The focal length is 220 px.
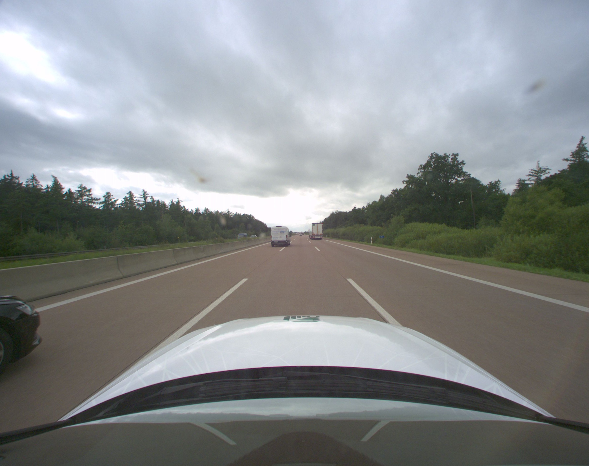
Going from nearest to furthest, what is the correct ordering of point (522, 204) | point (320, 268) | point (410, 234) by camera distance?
point (320, 268) < point (522, 204) < point (410, 234)

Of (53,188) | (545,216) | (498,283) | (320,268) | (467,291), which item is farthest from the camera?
(53,188)

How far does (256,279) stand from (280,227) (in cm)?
1638

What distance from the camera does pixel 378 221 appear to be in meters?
75.2

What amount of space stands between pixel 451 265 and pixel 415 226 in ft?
80.3

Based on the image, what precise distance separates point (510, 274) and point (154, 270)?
13693 millimetres

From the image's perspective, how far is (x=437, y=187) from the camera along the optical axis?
4982 cm

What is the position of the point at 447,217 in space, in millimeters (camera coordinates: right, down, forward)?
(36702, -3512, 54369)

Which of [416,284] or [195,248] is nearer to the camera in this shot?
[416,284]

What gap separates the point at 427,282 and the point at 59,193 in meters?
108

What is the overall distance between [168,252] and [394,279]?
10465 mm

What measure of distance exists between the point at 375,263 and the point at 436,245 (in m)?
13.8

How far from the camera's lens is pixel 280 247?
24.0 metres

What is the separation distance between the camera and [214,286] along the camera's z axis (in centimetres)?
644

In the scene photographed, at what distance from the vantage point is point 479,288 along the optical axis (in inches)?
230

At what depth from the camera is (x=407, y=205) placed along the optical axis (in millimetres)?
66796

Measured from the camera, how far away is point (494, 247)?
580 inches

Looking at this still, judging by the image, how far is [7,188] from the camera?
7640cm

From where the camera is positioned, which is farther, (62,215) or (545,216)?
(62,215)

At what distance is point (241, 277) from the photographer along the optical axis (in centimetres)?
775

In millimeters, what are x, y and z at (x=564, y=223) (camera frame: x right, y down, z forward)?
(18038, -553, 14953)

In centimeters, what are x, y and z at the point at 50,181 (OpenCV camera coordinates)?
(-8117, -1617, 7205)

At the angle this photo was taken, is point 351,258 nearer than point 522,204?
Yes
